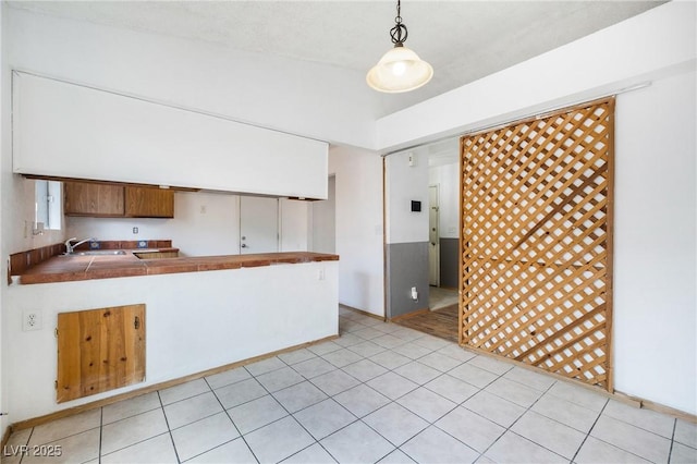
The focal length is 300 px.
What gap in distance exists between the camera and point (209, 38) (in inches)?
94.0

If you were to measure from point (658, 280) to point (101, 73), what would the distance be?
155 inches

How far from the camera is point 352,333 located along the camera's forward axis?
130 inches

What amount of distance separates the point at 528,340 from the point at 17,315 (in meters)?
3.57

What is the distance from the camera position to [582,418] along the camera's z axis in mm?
1834

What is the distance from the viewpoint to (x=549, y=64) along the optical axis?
2.16 m

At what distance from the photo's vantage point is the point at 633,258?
6.66 ft

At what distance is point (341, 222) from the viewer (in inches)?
170

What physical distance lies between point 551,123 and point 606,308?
4.73ft

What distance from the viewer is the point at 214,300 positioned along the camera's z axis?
2381 mm

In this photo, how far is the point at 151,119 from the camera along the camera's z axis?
221cm

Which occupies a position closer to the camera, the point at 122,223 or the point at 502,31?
the point at 502,31

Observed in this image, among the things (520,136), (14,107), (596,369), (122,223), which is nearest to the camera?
(14,107)

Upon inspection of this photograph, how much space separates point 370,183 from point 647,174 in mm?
2577

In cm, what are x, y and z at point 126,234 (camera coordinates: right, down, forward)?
(-302, 4, 406)

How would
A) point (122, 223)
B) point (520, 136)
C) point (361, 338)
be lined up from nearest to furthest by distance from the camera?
point (520, 136) < point (361, 338) < point (122, 223)

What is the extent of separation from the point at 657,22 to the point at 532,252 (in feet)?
5.34

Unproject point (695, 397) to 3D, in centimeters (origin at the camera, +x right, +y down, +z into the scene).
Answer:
(211, 101, 181)

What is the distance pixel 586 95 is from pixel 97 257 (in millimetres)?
4065

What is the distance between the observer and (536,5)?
7.46 ft

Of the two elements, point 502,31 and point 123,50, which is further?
point 502,31

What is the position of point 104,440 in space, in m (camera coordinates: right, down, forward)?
(-1.33, 1.14, 1.62)

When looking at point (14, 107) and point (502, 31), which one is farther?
point (502, 31)
